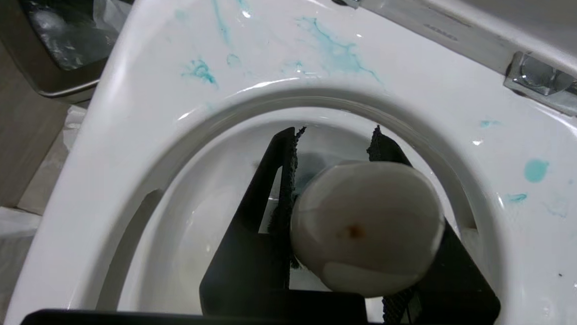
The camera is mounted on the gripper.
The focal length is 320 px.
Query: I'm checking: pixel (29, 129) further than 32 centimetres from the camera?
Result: Yes
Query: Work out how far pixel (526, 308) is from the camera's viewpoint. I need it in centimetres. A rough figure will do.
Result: ~22 centimetres
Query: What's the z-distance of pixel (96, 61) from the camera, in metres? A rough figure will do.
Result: ~0.35 metres
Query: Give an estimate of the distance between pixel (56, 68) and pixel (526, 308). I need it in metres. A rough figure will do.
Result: ~0.48 metres
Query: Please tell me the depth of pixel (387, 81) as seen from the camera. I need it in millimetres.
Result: ~221 millimetres
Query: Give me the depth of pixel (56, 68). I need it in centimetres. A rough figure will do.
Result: ~35 centimetres
